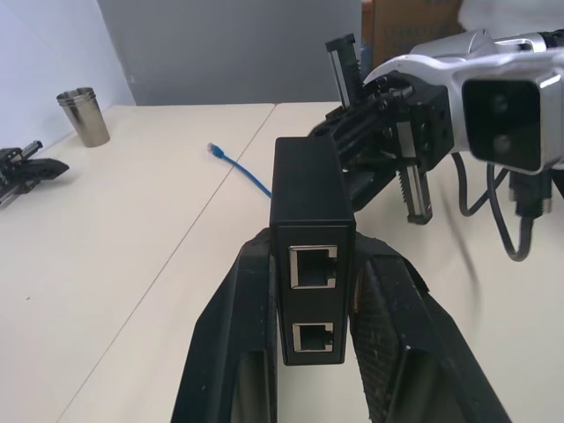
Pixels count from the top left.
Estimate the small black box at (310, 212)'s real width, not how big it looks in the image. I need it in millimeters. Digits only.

20

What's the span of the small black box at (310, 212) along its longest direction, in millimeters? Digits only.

73

